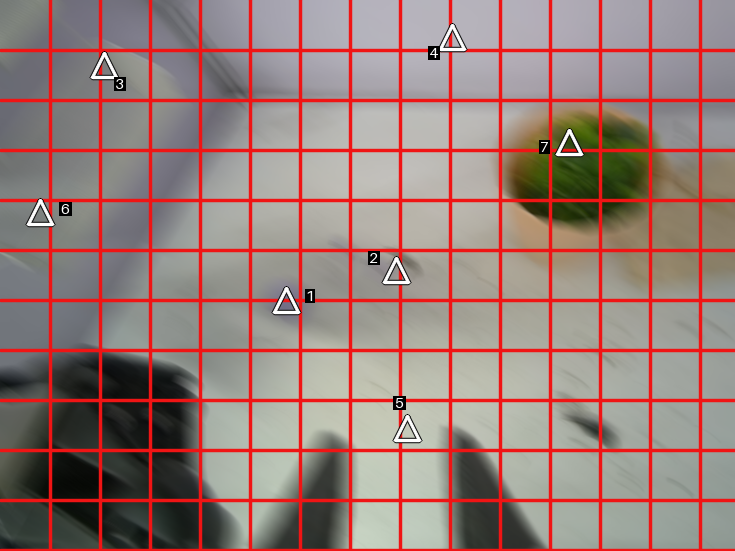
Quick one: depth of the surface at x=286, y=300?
Roughly 50.0 cm.
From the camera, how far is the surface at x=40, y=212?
Roughly 55.2 cm.
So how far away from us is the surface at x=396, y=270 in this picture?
Roughly 46.3 cm.
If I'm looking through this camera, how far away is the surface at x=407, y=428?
Roughly 38.4 cm.
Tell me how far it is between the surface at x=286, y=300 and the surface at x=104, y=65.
Roughly 48.9 cm.
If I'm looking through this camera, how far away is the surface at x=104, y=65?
Roughly 57.3 cm.
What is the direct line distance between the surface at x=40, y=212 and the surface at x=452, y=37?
Roughly 68.2 cm.
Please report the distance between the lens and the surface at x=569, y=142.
Roughly 30.1 cm.
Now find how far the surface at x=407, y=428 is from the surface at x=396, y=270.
Roughly 19.0 cm.
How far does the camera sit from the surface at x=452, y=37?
Roughly 46.4 cm.
